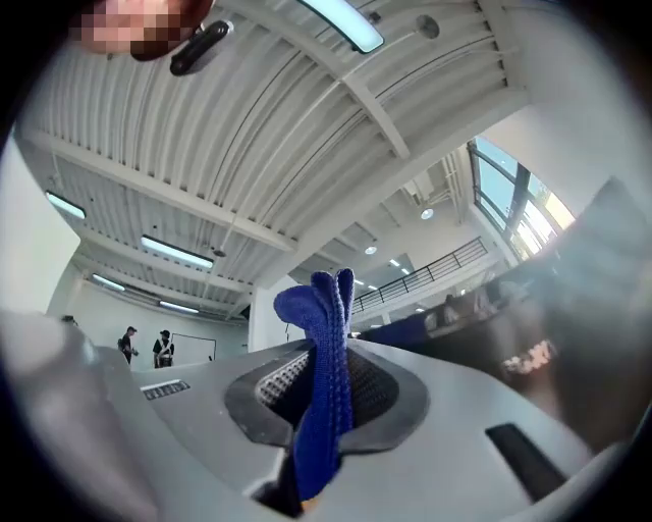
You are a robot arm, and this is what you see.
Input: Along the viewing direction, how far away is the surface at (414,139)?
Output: Estimated at 1.28m.
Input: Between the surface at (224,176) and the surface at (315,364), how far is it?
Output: approx 2.00m
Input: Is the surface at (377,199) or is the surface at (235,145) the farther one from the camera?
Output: The surface at (377,199), it's more distant.
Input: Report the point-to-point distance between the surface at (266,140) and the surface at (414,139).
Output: They're about 1.53m apart.
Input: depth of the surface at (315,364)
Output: 0.09m.
